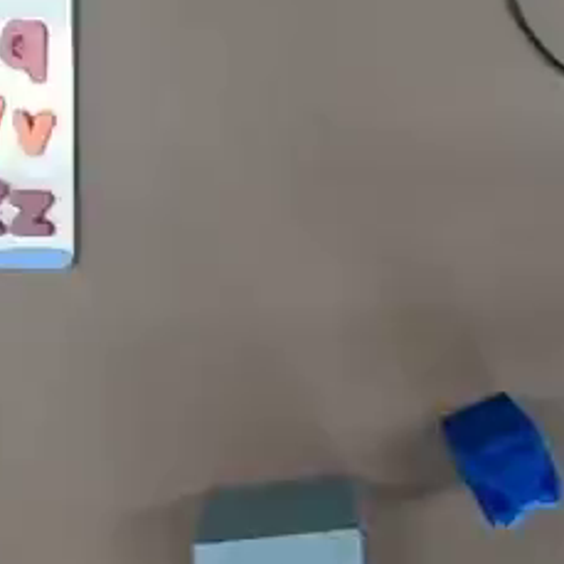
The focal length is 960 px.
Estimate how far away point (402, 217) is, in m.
0.56
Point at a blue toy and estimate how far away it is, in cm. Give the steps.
Position in the image: (503, 461)
Opposite edges: (465, 478), (545, 440)
Span in pixels = sqrt((545 - 465)^2 + (478 - 440)^2) = 89 px
Actual span ≈ 4.8 cm
Distance = focal length * actual span / span in pixels = 960 * 4.8 / 89 = 51.8 cm
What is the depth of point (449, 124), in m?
0.55
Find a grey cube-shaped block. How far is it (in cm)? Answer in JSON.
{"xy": [279, 547], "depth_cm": 51.0}
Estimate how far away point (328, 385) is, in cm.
57.7
